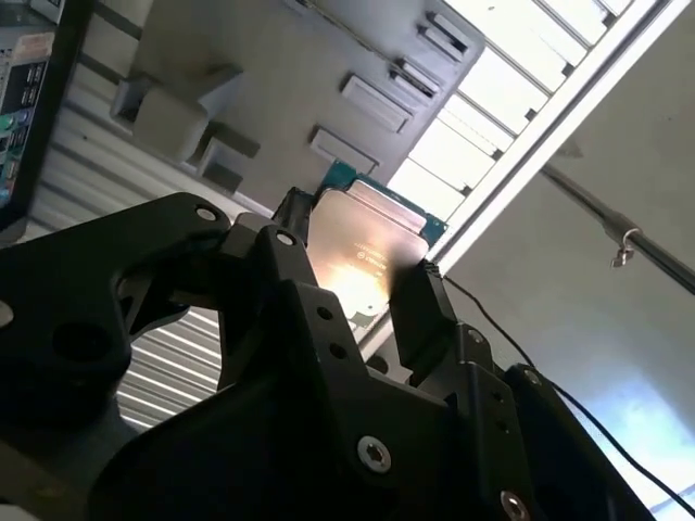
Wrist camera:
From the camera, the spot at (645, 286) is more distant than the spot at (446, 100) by 114 cm.
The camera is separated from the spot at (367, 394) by 7 cm.
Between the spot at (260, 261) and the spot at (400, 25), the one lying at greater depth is the spot at (400, 25).
